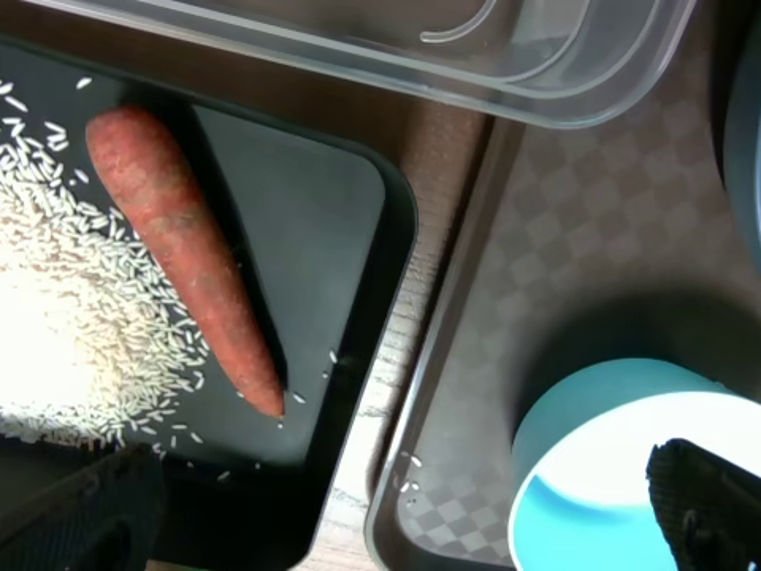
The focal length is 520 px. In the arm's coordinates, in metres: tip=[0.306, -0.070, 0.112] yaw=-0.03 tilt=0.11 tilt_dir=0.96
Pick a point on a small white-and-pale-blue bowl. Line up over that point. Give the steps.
Small white-and-pale-blue bowl: pixel (633, 403)
Going straight down, the gripper lands at: (384, 274)
Error right in the picture: about 0.087 m
Error up in the picture: about -0.037 m
Picture right, in the arm's axes = (cos(yaw), sin(yaw)) = (cos(-0.03), sin(-0.03)) = (1.000, -0.030)
Picture up, in the arm's axes = (-sin(yaw), cos(yaw)) = (0.030, 1.000)
Move = error right * picture right + error up * picture up = 0.087 * (1.000, -0.030) + (-0.037) * (0.030, 1.000) = (0.086, -0.040) m
New position = tip + move = (0.306, -0.070) + (0.086, -0.040) = (0.392, -0.110) m
Length of the move = sqrt(0.086^2 + (-0.040)^2) = 0.095 m
Lined up already (within 0.02 m)? 0.095 >= 0.02, so no
